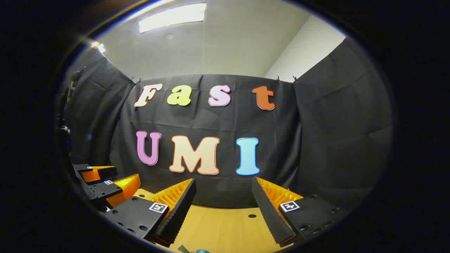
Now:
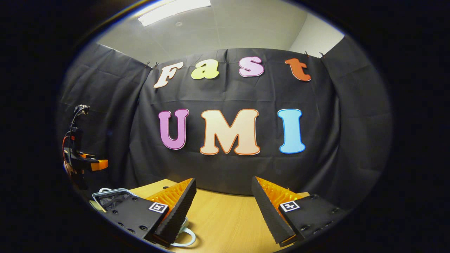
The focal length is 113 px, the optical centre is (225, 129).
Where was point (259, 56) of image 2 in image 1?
[230, 84]
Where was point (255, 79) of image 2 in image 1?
[221, 109]
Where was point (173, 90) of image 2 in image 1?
[150, 111]
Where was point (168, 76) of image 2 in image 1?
[147, 97]
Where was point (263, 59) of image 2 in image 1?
[232, 88]
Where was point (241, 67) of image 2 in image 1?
[210, 96]
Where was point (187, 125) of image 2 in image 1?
[159, 146]
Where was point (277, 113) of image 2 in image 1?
[236, 141]
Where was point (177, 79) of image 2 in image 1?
[155, 101]
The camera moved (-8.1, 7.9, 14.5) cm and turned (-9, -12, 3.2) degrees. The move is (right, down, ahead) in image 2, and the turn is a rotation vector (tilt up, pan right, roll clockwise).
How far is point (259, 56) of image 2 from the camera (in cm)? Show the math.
Match in image 1: (230, 84)
Lens distortion: too large to triangulate
Depth by eye ≈ 75.4 cm
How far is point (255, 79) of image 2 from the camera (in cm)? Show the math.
Match in image 1: (221, 109)
Lens distortion: too large to triangulate
Depth by eye ≈ 74.3 cm
